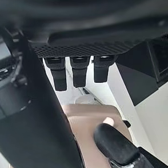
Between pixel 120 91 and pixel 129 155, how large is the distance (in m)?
0.300

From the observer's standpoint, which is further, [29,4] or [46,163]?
[46,163]

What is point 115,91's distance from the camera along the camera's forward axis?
1.405ft

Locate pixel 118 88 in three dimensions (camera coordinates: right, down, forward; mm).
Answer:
(79, 13, 429)

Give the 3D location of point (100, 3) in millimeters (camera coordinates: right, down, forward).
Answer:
(4, -20, 47)

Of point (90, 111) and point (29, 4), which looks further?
point (90, 111)

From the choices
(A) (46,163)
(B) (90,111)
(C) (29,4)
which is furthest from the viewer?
(B) (90,111)

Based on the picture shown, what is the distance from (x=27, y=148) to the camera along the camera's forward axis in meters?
0.065

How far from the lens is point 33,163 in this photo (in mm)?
69

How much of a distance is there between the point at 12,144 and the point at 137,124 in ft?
1.602

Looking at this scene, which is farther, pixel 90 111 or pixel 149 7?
pixel 90 111

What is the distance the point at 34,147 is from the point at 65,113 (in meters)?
0.109

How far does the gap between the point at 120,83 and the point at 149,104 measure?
0.183m

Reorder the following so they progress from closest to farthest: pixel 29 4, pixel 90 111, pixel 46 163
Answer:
pixel 29 4, pixel 46 163, pixel 90 111

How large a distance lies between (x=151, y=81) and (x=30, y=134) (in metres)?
0.507

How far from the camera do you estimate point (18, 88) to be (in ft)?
0.179

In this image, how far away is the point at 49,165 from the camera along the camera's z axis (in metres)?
0.073

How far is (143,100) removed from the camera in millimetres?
536

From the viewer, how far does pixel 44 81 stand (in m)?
0.064

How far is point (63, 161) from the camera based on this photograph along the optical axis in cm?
7.6

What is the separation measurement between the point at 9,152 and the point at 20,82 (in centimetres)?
3.1

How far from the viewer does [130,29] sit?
0.181ft

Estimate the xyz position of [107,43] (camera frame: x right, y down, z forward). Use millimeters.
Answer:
(9, -17, 76)
